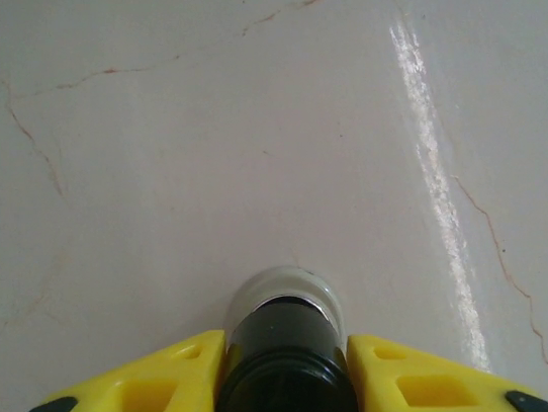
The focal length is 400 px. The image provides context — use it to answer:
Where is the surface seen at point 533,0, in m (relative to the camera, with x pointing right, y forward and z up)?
(0.092, 0.137, 0.073)

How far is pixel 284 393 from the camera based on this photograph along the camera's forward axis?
0.232 ft

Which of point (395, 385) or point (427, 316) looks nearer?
point (395, 385)

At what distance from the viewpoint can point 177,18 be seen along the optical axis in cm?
13.6

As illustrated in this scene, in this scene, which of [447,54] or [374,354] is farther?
[447,54]

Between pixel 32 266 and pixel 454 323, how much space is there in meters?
0.141

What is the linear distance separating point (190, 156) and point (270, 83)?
0.037 m

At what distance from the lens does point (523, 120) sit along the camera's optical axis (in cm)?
13.5

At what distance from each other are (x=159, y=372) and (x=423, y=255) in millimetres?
93

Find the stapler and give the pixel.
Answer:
(285,312)

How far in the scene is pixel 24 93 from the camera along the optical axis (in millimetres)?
134

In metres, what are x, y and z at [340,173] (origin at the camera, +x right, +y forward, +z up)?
(0.022, 0.133, 0.011)

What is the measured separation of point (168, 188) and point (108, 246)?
1.07 inches

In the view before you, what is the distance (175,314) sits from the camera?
5.14 inches

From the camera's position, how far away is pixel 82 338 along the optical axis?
0.130 meters

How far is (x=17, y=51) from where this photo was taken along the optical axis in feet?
0.444

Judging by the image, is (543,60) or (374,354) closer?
(374,354)

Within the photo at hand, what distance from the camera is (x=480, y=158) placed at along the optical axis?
0.134m
